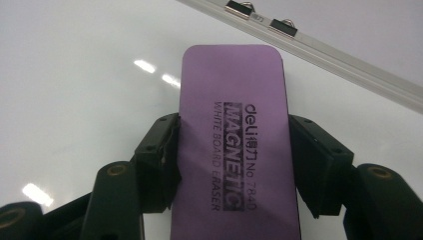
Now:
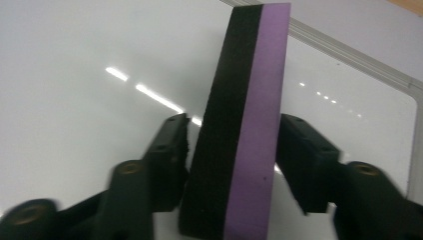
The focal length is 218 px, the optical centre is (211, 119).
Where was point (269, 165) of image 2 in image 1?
moved
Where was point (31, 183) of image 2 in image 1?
out of view
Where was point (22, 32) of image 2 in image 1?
[82, 123]
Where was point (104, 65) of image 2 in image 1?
hidden
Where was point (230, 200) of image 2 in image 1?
moved
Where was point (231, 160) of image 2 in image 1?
moved
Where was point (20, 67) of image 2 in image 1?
[85, 170]
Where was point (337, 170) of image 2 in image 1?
on the gripper
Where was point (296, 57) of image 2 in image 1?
[401, 130]
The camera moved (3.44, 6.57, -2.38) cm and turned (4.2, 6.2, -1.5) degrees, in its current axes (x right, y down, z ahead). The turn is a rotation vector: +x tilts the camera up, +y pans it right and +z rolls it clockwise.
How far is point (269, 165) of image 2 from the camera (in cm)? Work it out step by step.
In image 1: it moved, so can't triangulate
Depth ≈ 7.8 cm
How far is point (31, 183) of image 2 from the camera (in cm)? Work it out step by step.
In image 1: out of view, so can't triangulate
Depth ≈ 10.8 cm
